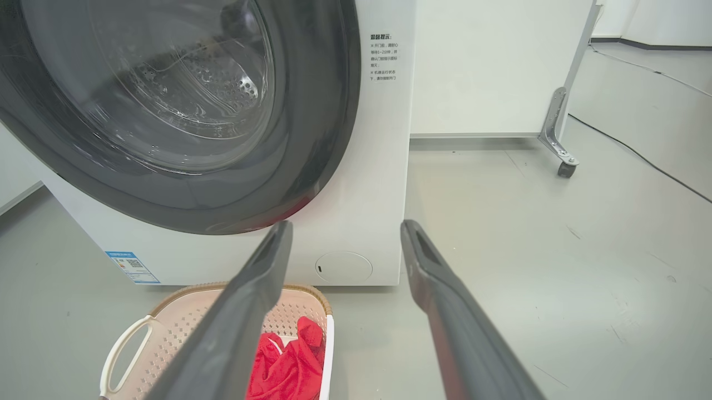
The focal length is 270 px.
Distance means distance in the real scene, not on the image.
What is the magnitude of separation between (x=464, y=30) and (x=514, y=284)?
709 millimetres

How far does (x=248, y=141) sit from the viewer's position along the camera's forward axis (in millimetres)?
373

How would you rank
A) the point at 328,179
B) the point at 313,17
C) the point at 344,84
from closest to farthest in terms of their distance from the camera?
the point at 313,17 → the point at 344,84 → the point at 328,179

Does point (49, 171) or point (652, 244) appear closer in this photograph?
point (49, 171)

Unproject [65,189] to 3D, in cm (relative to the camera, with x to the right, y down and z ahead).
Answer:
(-48.8, -5.4, 44.5)

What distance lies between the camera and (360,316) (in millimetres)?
555

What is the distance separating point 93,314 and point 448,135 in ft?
3.744

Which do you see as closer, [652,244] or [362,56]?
[362,56]

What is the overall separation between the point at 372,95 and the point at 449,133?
744 millimetres

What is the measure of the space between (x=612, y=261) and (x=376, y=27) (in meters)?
0.727

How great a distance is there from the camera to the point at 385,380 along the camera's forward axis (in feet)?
1.516

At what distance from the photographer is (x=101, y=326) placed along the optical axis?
0.591 metres

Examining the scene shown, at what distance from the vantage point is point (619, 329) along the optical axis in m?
0.503

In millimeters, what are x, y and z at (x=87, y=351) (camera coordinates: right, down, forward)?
(-554, 268, 545)

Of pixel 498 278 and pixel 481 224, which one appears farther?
pixel 481 224

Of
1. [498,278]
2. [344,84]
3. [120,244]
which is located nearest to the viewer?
[344,84]

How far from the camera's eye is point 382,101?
334 millimetres

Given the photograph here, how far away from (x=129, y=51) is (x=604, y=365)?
86.0cm

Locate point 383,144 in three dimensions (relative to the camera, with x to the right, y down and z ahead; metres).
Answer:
(0.036, -0.104, 0.370)

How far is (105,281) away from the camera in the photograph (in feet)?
2.258

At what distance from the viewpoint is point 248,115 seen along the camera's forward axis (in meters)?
0.368

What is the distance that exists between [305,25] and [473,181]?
783mm

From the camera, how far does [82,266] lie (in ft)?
2.419
